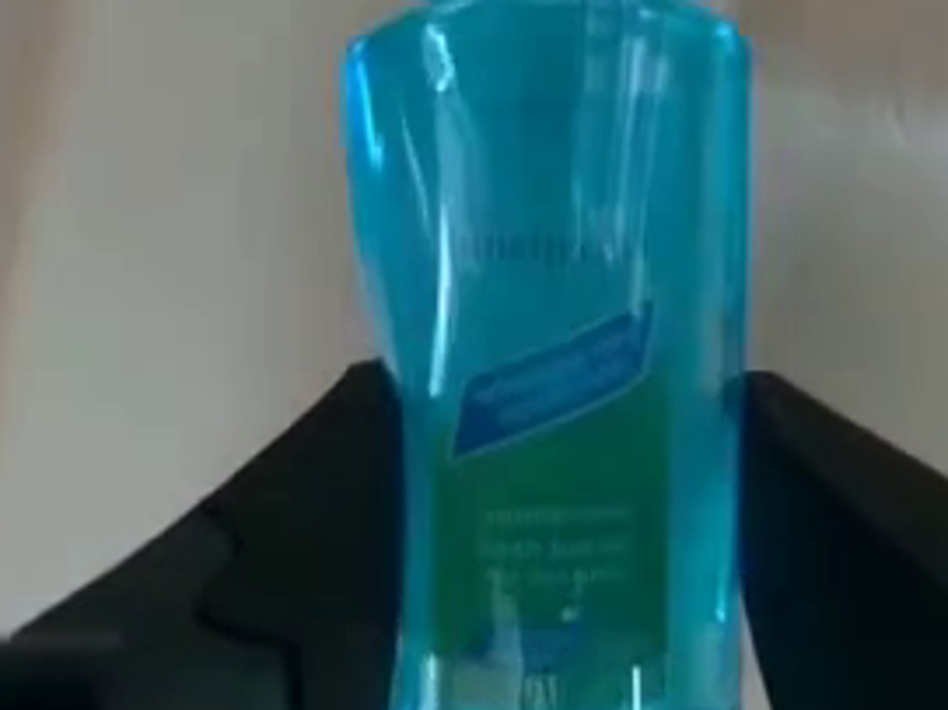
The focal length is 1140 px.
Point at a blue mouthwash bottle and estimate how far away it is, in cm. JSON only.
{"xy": [543, 393], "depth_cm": 8.6}
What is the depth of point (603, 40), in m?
0.085
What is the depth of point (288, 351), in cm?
13.7
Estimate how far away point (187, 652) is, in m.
0.054
